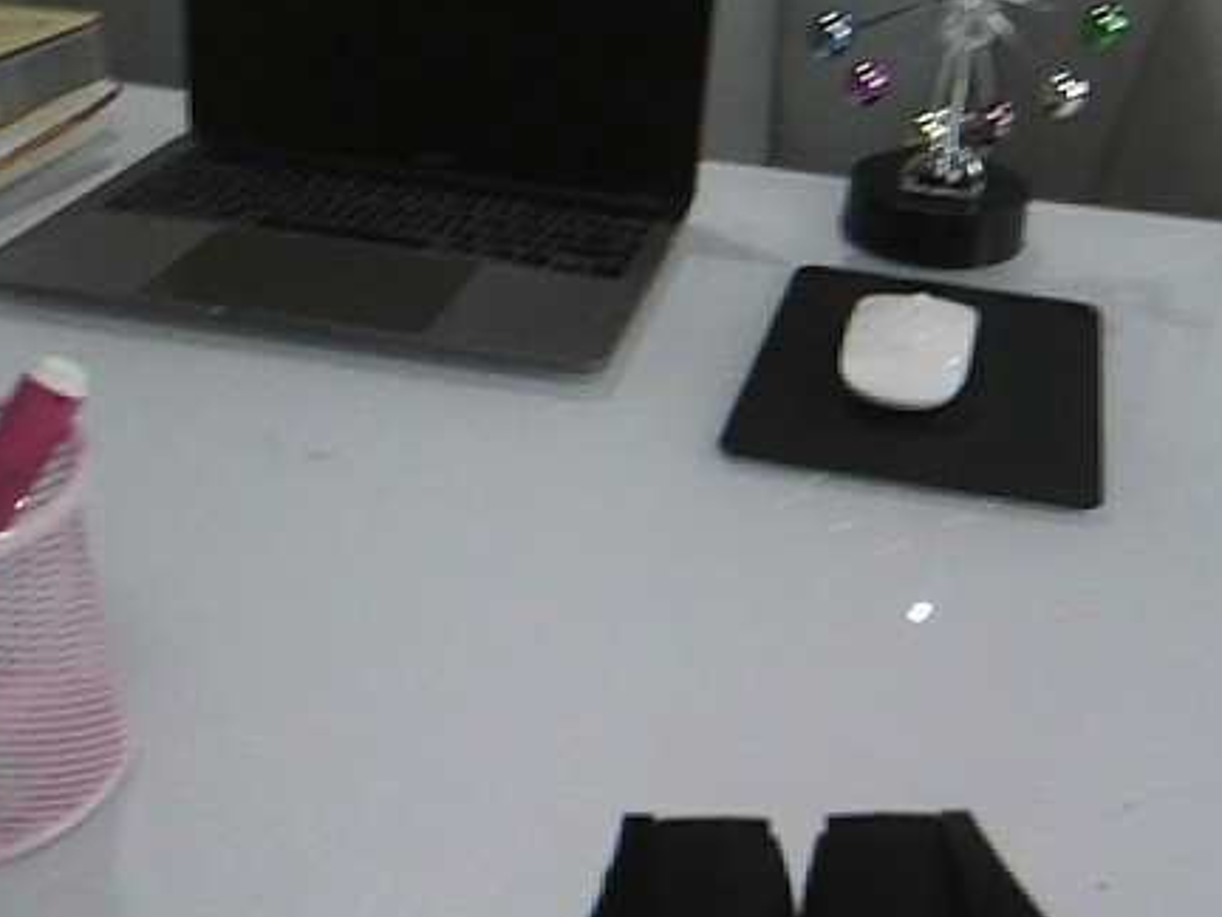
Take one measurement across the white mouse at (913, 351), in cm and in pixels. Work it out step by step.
Real span ≈ 5.8 cm
Edges: (843, 337), (968, 362)
Apparent span = √((968 - 843)² + (362 - 337)²) = 127 px
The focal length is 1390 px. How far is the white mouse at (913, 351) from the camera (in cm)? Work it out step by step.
Distance = focal length · real span / apparent span = 1390 · 5.8 / 127 = 63.5 cm
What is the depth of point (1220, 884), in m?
0.408
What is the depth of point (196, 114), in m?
0.816
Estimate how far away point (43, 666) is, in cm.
36.1
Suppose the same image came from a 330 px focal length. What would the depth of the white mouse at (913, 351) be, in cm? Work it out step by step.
Distance = focal length · real span / apparent span = 330 · 5.8 / 127 = 15.1 cm
